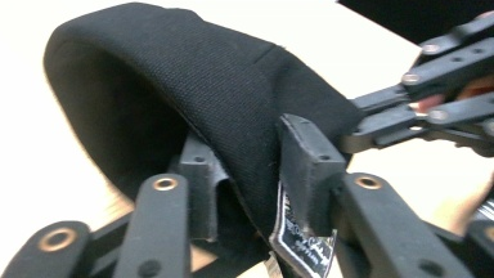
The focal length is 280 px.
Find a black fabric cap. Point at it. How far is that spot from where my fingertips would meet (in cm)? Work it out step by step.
Where the fingertips would meet: at (246, 139), depth ≈ 11.2 cm
Black fabric cap: at (156, 74), depth ≈ 8.8 cm
Forward = object depth - fingertip depth = 8.8 - 11.2 = -2.4 cm
Right of the fingertips ≈ -3.1 cm
Down from the fingertips ≈ -2.2 cm
Total distance = sqrt(forward^2 + right^2 + down^2) = sqrt((-2.4)^2 + (-3.1)^2 + (-2.2)^2) = 4.5 cm
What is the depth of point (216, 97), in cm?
9.3
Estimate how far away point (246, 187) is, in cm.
9.2
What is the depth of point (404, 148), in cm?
30.7
